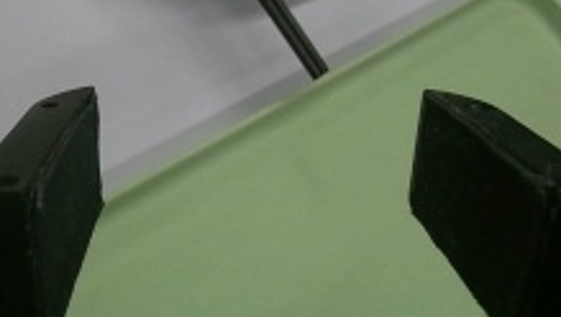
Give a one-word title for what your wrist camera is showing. Tray
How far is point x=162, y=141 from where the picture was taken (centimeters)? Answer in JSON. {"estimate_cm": 22.3}
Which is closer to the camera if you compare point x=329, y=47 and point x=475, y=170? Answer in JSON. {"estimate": "point x=475, y=170"}
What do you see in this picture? Two dark gripper fingers frame a light green, tray-like surface on a pale background, with a thin dark rod reaching its edge from above.
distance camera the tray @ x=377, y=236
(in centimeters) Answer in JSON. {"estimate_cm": 25.2}
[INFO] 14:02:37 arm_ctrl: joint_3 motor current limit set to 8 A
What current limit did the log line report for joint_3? 8 A
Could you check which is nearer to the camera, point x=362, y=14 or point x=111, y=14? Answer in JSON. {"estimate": "point x=111, y=14"}
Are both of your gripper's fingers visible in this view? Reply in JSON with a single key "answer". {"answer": "yes"}
